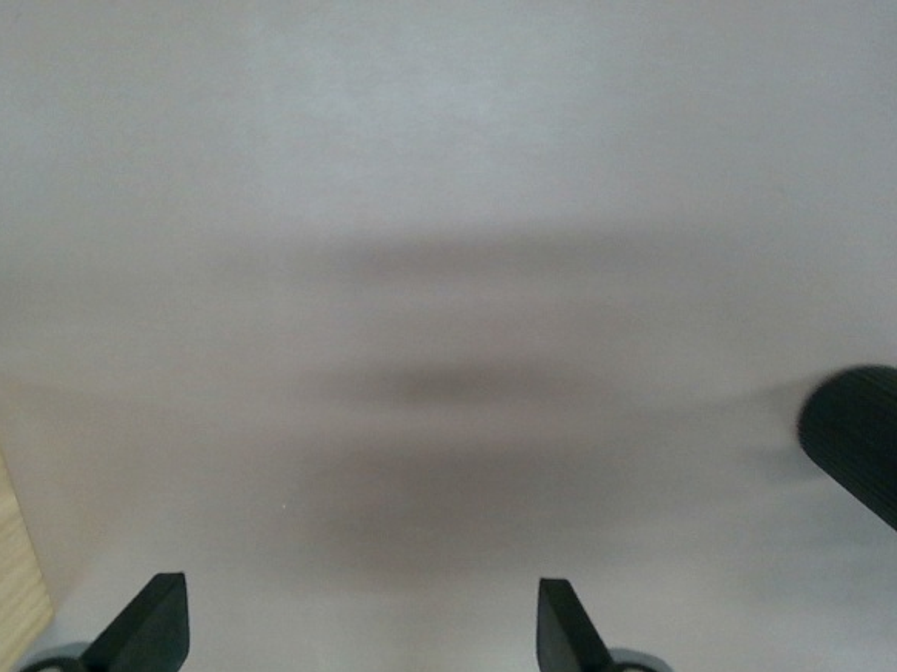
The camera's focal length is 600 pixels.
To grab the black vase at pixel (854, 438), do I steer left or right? right
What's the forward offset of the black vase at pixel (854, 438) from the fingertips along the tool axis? 25.4 cm
